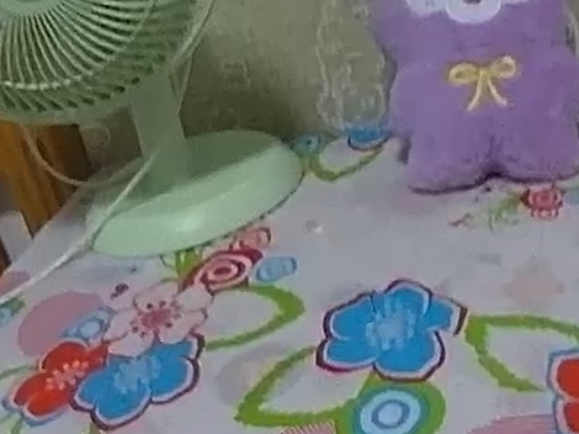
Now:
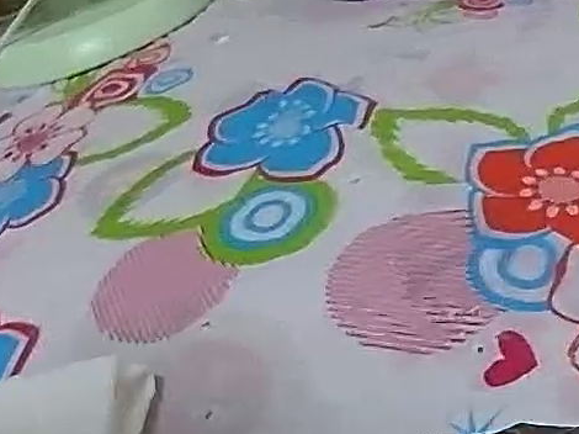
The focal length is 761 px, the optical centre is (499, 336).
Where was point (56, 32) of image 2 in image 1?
[159, 207]
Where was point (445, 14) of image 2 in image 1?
[513, 213]
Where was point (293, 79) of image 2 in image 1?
[391, 280]
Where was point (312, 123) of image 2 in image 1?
[414, 327]
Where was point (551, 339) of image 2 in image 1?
out of view
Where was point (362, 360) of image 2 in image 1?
out of view
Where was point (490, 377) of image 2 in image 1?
out of view
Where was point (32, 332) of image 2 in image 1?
out of view
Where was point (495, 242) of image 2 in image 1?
out of view
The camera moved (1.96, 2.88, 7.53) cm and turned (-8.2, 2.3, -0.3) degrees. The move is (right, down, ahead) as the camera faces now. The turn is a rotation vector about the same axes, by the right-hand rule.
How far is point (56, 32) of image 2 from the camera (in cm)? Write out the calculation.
In image 1: (159, 207)
Lens distortion: too large to triangulate
Depth ≈ 37.9 cm
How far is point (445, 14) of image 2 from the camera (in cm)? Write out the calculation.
In image 1: (513, 213)
Lens distortion: too large to triangulate
Depth ≈ 37.8 cm
